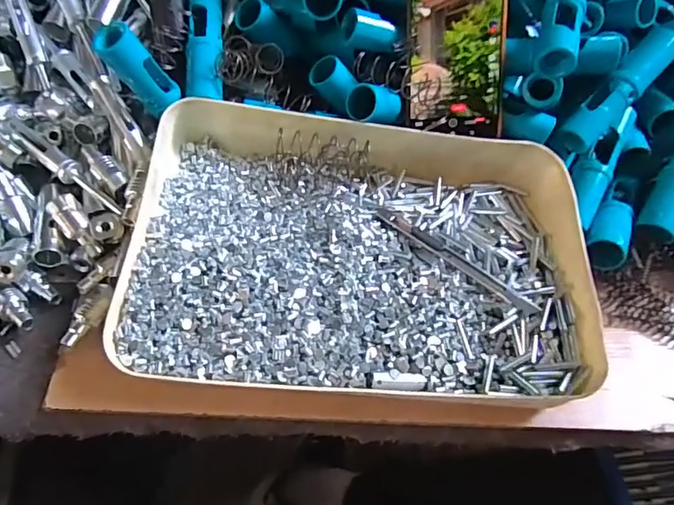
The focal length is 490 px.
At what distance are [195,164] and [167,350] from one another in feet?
0.557

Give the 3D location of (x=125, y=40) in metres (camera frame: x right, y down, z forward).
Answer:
(-0.148, -0.148, 0.334)

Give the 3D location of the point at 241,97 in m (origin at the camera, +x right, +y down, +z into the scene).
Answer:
(-0.084, -0.135, 0.425)

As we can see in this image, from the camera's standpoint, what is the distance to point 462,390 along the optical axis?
32.7cm

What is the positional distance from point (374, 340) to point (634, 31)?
1.307 ft

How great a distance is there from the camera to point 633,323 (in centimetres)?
41.0

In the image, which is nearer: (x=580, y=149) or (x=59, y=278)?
(x=59, y=278)

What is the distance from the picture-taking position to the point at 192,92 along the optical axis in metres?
0.382

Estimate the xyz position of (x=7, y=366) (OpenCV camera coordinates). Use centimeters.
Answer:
(-23.6, 8.2, 33.6)

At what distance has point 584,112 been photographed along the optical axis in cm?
42.1

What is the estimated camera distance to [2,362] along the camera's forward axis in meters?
0.337

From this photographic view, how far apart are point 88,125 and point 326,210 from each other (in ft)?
0.685

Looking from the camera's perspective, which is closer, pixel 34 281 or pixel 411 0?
pixel 34 281

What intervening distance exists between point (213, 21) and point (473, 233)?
0.283 m

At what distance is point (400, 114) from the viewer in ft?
1.381

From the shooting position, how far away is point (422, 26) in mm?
406

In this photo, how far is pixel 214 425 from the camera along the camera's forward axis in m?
0.336

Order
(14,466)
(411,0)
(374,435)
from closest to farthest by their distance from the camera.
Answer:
(374,435)
(411,0)
(14,466)

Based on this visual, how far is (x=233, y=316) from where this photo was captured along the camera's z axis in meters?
0.321

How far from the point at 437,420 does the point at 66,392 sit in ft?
0.845

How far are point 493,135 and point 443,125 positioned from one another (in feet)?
0.135

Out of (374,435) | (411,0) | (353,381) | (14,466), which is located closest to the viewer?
(353,381)
